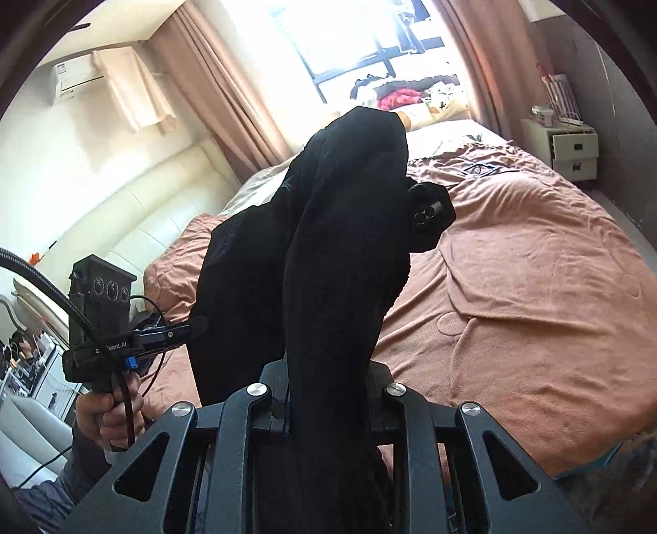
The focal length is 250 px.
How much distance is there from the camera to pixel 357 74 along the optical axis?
1717 mm

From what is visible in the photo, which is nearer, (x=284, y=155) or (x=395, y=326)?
(x=395, y=326)

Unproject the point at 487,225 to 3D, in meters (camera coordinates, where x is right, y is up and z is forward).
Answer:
(0.308, 0.110, 0.427)

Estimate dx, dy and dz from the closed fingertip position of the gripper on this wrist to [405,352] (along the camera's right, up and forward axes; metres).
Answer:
(0.096, -0.051, 0.179)

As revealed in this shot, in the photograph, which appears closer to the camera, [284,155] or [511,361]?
[511,361]

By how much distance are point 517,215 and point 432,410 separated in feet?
1.62

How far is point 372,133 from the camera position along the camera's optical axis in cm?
10.5

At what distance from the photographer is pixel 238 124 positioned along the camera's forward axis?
56.41 inches

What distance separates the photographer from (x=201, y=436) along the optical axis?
67mm

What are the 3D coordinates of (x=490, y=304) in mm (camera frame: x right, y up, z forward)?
(215, -29, 298)

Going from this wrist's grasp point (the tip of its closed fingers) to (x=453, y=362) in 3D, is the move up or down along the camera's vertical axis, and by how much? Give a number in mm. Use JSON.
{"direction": "down", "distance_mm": 55}

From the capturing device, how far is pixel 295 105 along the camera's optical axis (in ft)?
5.15

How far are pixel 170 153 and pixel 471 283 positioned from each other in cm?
188.5

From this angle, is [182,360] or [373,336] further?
[182,360]

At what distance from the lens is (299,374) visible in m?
0.09

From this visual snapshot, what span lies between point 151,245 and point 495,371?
4.949 ft

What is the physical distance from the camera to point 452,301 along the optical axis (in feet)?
1.10

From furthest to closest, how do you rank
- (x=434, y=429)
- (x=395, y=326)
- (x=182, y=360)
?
(x=182, y=360) → (x=395, y=326) → (x=434, y=429)

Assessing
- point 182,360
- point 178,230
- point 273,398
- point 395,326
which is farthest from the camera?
point 178,230

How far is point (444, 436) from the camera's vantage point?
0.227ft

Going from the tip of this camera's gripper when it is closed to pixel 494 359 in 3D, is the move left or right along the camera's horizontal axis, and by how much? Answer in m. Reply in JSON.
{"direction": "right", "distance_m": 0.185}

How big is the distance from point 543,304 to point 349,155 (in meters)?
0.32

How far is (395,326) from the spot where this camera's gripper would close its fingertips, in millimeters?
242

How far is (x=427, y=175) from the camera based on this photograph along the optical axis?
683mm

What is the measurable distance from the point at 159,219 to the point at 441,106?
5.912 ft

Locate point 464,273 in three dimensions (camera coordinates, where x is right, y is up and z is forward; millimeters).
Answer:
(212, 13, 366)
